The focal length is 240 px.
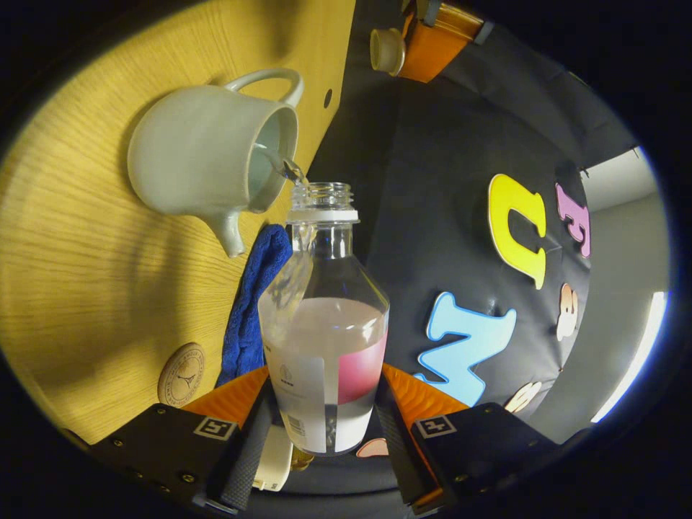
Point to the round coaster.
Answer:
[182, 375]

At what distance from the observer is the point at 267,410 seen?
8.8cm

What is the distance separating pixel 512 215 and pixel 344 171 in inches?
18.44

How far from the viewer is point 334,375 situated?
0.079 metres

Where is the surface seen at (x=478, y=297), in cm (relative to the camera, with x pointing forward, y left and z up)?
(46.0, -30.9, -9.5)

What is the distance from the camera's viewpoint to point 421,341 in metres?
0.433

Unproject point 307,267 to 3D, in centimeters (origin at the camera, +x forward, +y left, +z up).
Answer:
(9.1, 1.5, -0.3)

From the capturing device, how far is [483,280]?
46.5cm

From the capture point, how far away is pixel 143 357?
0.103 m

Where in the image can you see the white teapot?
(200, 155)

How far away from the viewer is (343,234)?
3.62 inches

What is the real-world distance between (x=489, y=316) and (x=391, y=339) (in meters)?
0.265

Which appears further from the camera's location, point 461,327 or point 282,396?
point 461,327

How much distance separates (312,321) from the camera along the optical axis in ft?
0.263

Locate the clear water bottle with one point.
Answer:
(324, 339)

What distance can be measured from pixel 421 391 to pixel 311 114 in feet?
1.494

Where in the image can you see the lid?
[386,50]

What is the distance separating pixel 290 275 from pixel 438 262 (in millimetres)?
421

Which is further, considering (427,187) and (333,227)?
(427,187)

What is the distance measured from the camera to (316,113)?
0.357 metres
